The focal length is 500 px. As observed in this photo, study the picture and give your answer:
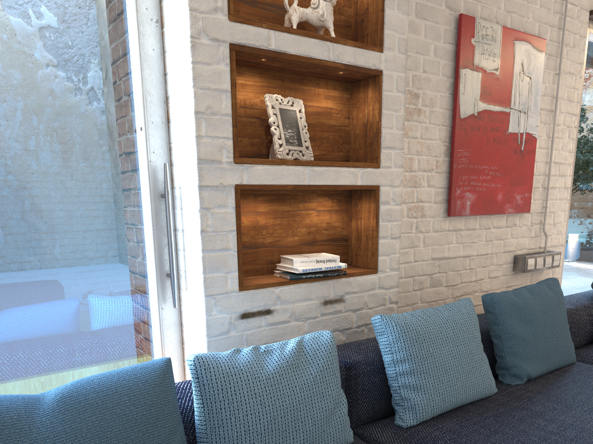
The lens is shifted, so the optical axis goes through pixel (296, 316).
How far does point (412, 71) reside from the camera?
233cm

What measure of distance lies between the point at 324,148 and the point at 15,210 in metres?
1.19

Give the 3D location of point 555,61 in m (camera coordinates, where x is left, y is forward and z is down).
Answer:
(-1.51, 2.95, -1.49)

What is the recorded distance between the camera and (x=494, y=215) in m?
2.89

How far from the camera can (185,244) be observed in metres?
1.80

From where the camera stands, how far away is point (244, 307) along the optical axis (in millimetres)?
1831

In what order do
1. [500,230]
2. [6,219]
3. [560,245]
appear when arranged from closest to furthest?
[6,219]
[500,230]
[560,245]

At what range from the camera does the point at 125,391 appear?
1.27m

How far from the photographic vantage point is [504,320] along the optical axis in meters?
2.15

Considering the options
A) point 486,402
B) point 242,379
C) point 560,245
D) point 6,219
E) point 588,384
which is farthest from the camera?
point 560,245

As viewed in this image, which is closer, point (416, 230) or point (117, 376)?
point (117, 376)

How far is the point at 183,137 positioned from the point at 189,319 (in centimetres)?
63

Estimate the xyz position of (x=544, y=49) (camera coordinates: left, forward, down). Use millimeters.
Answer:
(-1381, 2817, -1490)

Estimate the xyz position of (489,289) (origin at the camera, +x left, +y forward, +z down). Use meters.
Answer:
(-1.14, 2.99, -0.16)

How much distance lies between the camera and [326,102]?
6.84 ft

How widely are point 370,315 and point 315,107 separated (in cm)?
90

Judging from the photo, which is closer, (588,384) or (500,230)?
(588,384)

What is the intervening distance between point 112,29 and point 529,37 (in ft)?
7.25

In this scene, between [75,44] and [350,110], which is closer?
[75,44]

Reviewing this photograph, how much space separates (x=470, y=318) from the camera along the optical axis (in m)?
1.99

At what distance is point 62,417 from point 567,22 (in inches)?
134

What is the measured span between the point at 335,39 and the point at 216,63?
20.1 inches

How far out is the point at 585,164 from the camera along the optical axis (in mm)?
3547
